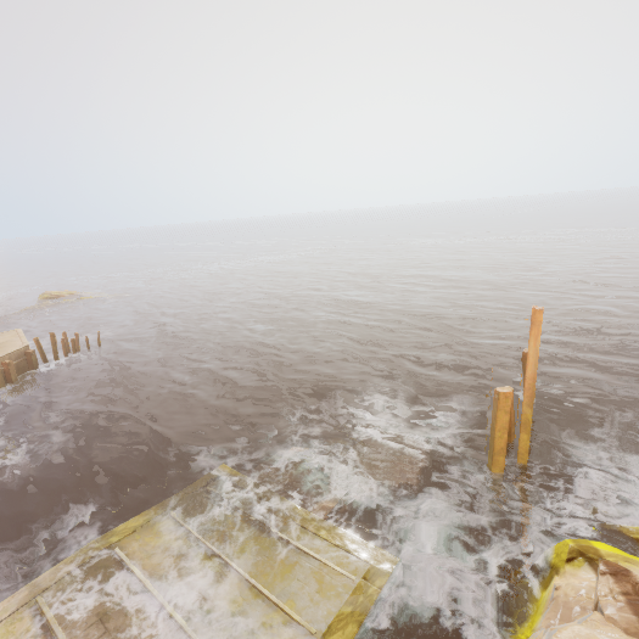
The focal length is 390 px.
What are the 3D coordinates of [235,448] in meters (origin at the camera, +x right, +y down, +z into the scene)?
(-3.49, 5.35, 16.48)

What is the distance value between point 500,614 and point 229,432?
1201 centimetres

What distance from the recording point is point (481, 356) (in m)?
23.5

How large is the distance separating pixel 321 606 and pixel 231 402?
41.6ft

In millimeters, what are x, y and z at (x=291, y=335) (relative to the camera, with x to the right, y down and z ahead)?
(-2184, 1213, 30536)

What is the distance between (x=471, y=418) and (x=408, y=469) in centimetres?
519

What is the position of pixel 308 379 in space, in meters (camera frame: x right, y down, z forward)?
(-0.62, 3.39, 22.44)

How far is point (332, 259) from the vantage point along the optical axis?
72434 millimetres

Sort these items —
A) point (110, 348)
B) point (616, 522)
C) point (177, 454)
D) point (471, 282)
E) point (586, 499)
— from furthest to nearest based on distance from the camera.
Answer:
1. point (471, 282)
2. point (110, 348)
3. point (177, 454)
4. point (586, 499)
5. point (616, 522)

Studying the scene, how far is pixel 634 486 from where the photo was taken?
12.5m

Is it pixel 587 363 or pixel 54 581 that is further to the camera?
pixel 587 363

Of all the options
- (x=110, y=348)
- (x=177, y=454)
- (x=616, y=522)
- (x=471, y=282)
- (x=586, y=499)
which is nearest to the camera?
(x=616, y=522)

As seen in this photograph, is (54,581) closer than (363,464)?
Yes

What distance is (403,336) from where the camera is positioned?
91.9ft

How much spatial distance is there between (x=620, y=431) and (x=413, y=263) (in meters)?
46.9

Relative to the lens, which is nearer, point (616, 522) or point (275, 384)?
point (616, 522)

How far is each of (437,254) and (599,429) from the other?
54.7 m

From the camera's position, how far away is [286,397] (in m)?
20.5

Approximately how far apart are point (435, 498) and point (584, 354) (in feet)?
50.7

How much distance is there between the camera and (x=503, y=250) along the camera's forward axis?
217 feet

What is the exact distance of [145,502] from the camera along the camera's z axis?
45.6ft

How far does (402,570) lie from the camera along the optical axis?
997cm

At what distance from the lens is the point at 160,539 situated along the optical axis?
11083 mm
